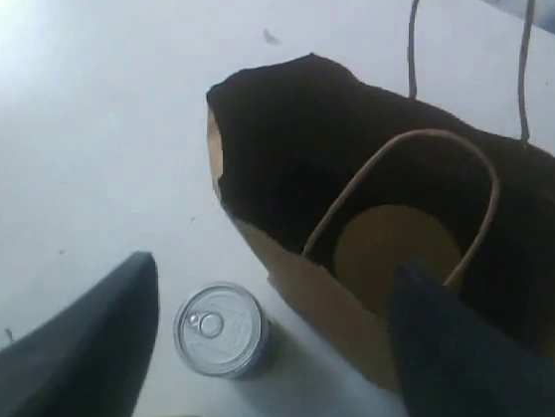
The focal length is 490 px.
quick q: pixel (469,56) under 890 mm from the cam?
A. No B. Yes
B
I'd like to know which is nearer the camera: pixel (133,242) or pixel (15,141).
A. pixel (133,242) B. pixel (15,141)
A
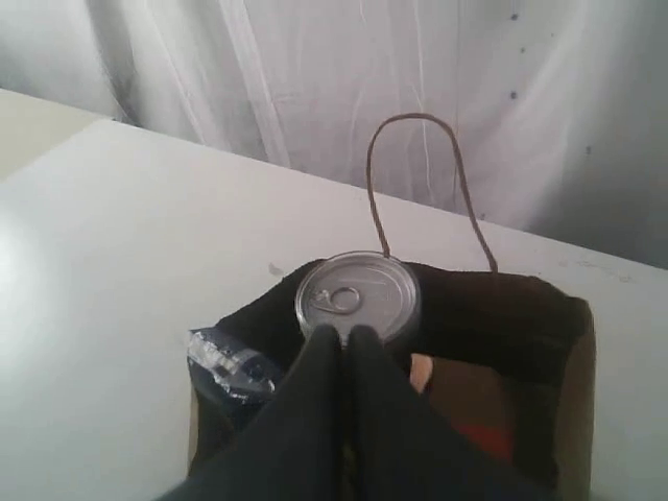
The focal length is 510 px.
quick q: the can at (358,294) under 200 mm from the cam?
A. Yes B. No
B
I'd like to know which is nearer the camera: the spaghetti pack at (225,361) or pixel (240,173).
A. pixel (240,173) B. the spaghetti pack at (225,361)
B
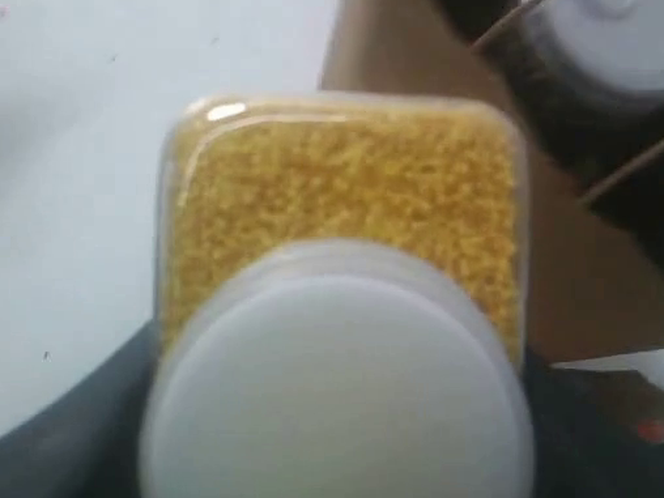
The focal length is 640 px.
quick q: the dark can at (639,15) under 370 mm from the cam?
A. No B. Yes
B
I'd like to know which is nearer the camera: pixel (646,28) or pixel (310,424).
A. pixel (646,28) B. pixel (310,424)
B
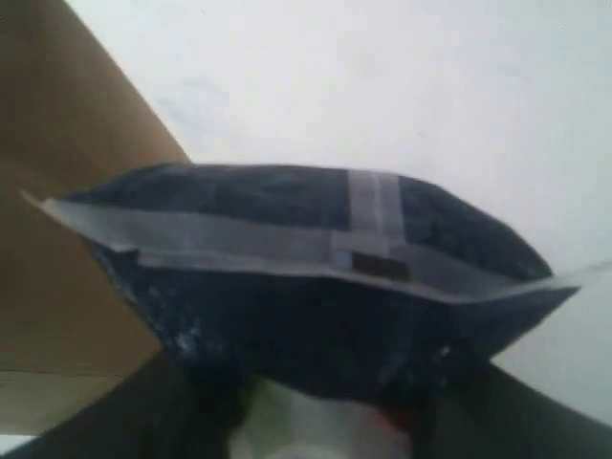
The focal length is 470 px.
quick q: pixel (423,138) under 1100 mm from the cam?
A. No B. Yes
B
